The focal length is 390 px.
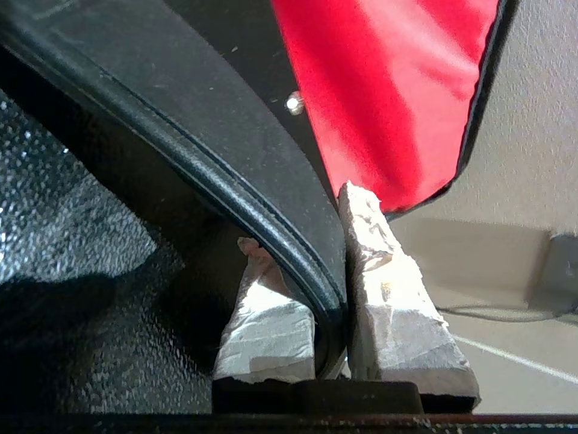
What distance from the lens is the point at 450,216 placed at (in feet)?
1.25

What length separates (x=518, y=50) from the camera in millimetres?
223

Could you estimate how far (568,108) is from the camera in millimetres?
239

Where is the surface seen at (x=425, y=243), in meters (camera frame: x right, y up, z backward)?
(0.154, -0.030, -0.437)

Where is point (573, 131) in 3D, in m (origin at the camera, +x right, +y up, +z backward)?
(0.184, 0.056, -0.249)

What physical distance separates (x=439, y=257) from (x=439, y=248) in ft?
0.06

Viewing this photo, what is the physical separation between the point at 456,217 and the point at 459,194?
3.6 centimetres

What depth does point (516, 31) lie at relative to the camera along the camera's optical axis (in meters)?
0.21

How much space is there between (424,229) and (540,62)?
219 millimetres

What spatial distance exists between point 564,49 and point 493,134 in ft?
0.24

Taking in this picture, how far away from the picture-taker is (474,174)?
1.049ft

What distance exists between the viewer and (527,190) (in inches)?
12.12

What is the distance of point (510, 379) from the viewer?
589mm

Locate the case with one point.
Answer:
[21, 210]

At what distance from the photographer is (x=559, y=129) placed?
253mm
